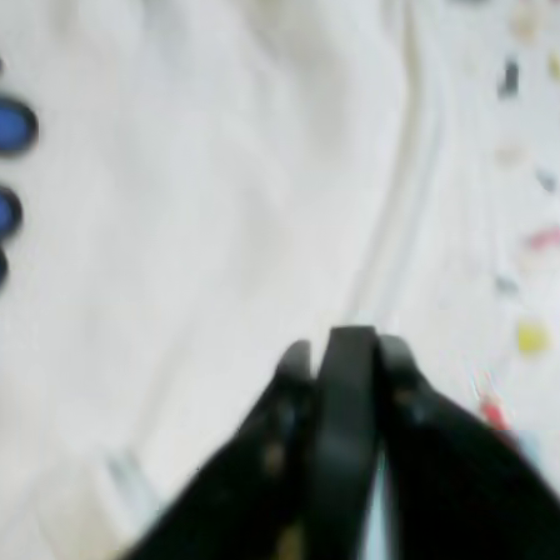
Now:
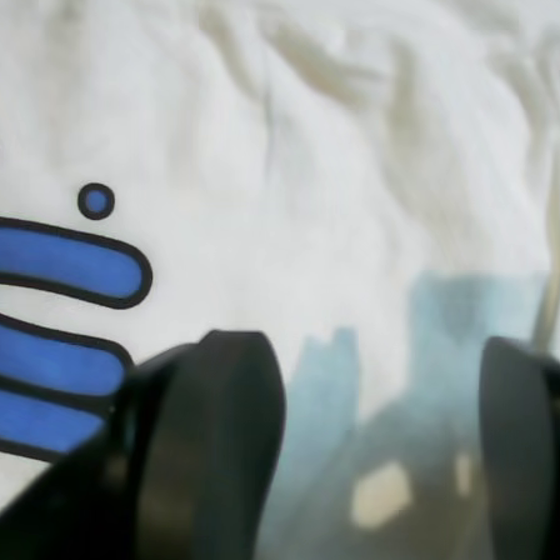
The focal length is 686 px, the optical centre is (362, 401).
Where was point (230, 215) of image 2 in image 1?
[109, 71]
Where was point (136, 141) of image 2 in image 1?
[20, 15]
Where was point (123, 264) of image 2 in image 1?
[8, 116]
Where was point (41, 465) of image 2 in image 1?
out of view
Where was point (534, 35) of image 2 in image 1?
out of view
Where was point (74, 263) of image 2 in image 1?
out of view
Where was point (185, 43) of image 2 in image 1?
out of view
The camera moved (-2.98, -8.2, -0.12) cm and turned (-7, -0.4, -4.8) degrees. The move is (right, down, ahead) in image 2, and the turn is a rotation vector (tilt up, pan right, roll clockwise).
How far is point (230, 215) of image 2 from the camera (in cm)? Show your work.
Match in image 1: (109, 71)
Lens distortion: small
Without the rotation = (109, 71) rotated by (7, 0.4, 4.8) degrees = (130, -60)
Shift in y = -60 - 215 = -275 px
Pixels from centre = -60 - 401 = -461 px
Depth = (focal length * move down - pixels from centre * move ahead) / shift = (686 * (-8.2) - (-461) * (-0.12)) / (-275) = (-5625.2 - 55.32) / (-275) = -5680.52 / (-275) = 20.7 cm
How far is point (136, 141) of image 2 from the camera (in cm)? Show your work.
Match in image 1: (20, 15)
Lens distortion: small
Without the rotation = (20, 15) rotated by (7, 0.4, 4.8) degrees = (37, -133)
Shift in y = -133 - 141 = -274 px
Pixels from centre = -133 - 401 = -534 px
Depth = (focal length * move down - pixels from centre * move ahead) / shift = (686 * (-8.2) - (-534) * (-0.12)) / (-274) = (-5625.2 - 64.08) / (-274) = -5689.28 / (-274) = 20.8 cm
